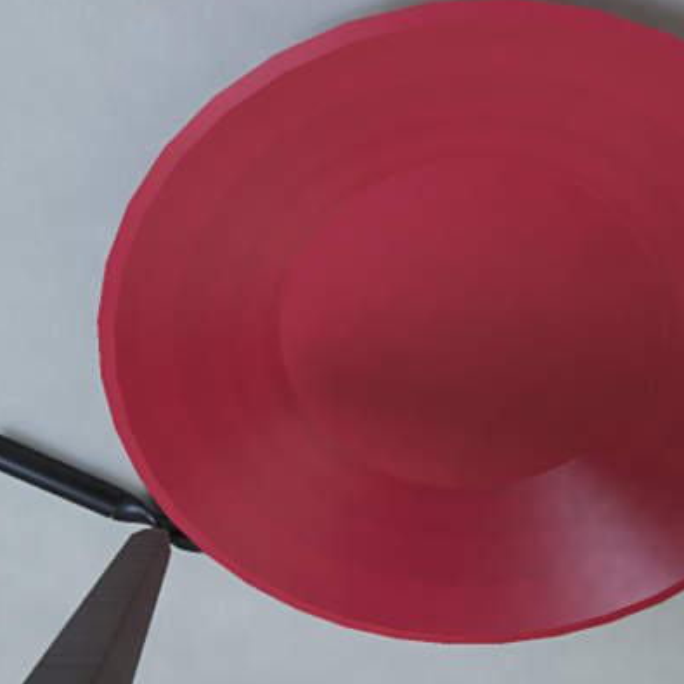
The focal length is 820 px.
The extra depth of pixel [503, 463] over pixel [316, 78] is 5.8 cm.
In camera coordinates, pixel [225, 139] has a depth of 13.5 cm.
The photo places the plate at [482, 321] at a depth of 16.7 cm.
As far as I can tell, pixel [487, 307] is 16.5 cm from the camera.
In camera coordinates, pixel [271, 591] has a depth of 18.7 cm.
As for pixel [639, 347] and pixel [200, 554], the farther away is pixel [200, 554].
